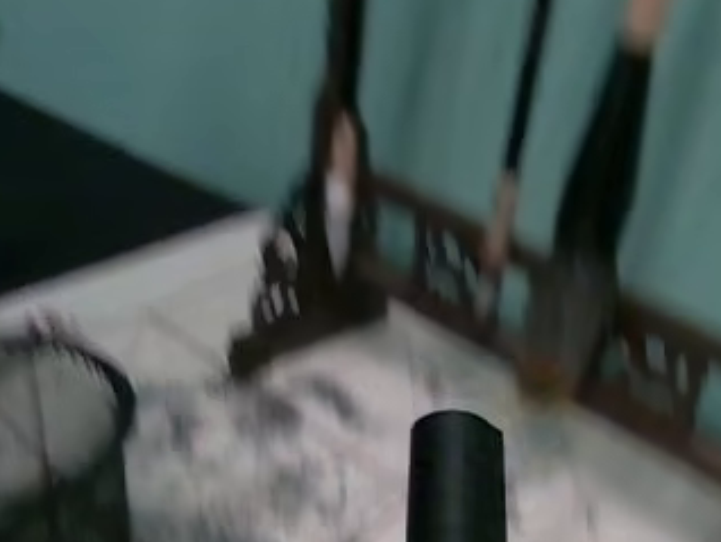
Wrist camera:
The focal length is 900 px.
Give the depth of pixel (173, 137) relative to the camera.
66.9 centimetres.
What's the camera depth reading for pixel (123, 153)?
68.6 centimetres.
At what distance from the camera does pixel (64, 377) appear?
29.6 centimetres.
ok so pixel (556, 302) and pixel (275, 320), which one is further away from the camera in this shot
Pixel (275, 320).
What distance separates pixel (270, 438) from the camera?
40.1 centimetres.
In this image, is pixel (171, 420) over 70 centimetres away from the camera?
No.
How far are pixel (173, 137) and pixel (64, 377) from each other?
39.8 centimetres.
